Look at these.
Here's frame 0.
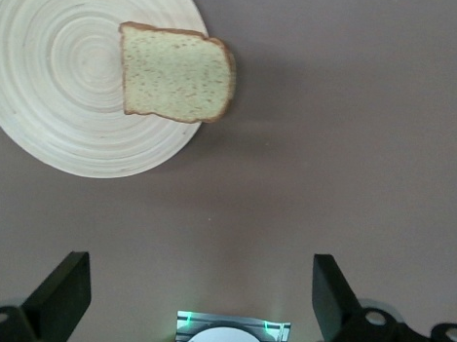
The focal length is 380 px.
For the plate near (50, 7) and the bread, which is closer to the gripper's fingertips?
the bread
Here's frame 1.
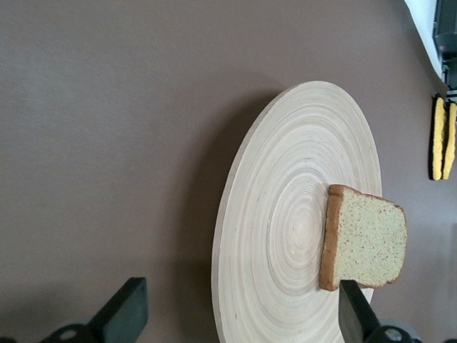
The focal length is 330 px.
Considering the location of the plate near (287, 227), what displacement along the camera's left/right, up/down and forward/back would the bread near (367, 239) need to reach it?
left by 0.100 metres, then up by 0.028 metres, then back by 0.070 metres
